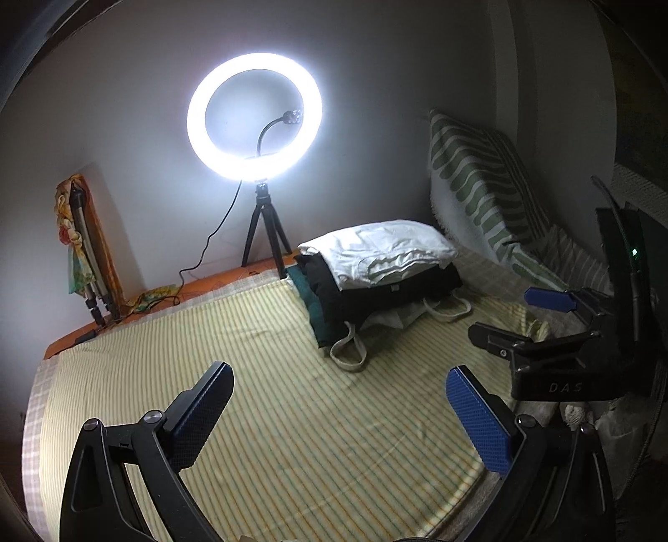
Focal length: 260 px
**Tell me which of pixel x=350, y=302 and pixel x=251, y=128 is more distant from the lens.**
pixel x=251, y=128

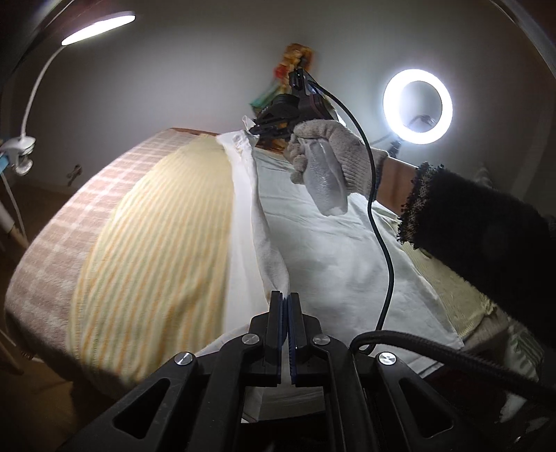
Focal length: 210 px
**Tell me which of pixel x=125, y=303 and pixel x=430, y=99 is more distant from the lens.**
pixel x=430, y=99

